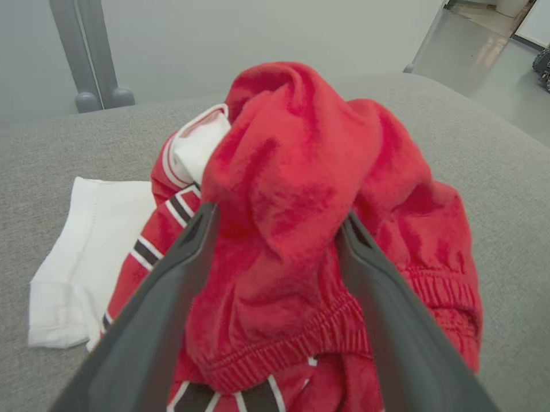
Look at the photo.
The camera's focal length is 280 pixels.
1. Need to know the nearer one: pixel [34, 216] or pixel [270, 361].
Pixel [270, 361]
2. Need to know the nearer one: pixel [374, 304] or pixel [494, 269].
Pixel [374, 304]
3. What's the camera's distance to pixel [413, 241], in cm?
12.6 cm
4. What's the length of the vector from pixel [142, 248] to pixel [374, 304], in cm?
9.2 cm
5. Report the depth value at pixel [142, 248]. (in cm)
11.6 cm
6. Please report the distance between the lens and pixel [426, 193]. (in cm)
12.4 cm
